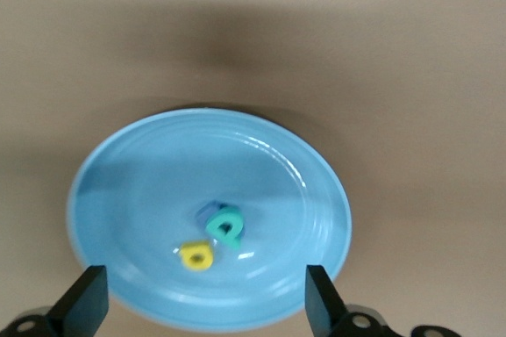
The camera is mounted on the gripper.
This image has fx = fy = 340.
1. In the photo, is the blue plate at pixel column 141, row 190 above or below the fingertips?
above
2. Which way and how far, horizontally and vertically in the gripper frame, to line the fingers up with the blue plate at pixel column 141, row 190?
left 2.1 inches; up 0.8 inches
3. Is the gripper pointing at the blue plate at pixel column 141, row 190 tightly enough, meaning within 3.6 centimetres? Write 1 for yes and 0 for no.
0
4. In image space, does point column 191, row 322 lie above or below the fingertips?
below
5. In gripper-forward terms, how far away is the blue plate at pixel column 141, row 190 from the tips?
3.4 inches
